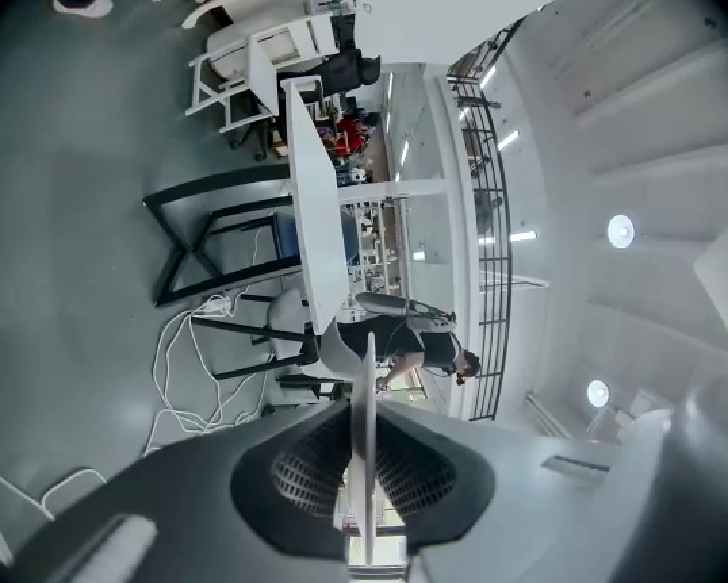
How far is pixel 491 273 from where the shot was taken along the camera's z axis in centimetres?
368.9

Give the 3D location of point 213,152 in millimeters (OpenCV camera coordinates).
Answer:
(-926, -878, 957)

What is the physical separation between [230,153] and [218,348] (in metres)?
1.303

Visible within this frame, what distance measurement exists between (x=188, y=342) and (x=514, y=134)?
23.499ft

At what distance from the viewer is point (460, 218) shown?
3.270 meters

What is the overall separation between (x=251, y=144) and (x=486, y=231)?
3.990 meters

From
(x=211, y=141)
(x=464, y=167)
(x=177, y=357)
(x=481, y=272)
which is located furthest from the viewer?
(x=481, y=272)

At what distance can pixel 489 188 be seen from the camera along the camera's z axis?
335.7cm

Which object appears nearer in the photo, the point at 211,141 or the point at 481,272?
the point at 211,141

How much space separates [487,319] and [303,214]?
172.75 inches

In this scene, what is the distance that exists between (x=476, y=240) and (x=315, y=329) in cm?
361.2

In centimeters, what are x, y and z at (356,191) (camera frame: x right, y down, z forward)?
(-11.8, -165.2, 319.2)

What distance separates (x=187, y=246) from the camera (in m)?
0.760

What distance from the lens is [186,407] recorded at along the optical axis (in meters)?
0.648

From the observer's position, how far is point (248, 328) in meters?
0.786

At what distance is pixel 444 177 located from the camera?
3.152m

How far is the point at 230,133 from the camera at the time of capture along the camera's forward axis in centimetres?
109.8

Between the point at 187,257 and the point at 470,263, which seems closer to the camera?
the point at 187,257

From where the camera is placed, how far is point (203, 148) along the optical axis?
2.864 ft

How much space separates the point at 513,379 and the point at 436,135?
18.626 ft

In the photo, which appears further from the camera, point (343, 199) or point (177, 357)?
point (343, 199)

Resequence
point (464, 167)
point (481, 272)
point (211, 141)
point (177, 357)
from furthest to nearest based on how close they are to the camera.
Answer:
point (481, 272) > point (464, 167) > point (211, 141) > point (177, 357)

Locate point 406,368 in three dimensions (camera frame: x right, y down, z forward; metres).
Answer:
(0.315, 0.566, 1.426)
